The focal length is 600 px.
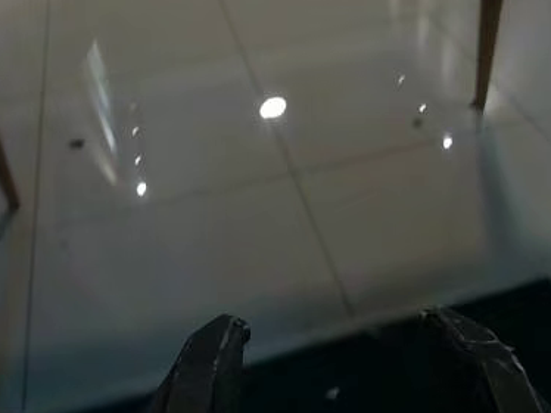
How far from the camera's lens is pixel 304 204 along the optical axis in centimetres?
124.4

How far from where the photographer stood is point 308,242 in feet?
3.828

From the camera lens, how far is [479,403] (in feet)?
0.266

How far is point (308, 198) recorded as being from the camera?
1258 mm

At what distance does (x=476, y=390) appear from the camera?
83 mm

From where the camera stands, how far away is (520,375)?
0.082 metres

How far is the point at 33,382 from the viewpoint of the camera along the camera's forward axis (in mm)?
1004

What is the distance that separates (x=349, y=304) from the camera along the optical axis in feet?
3.438

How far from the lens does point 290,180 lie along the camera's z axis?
1302 millimetres
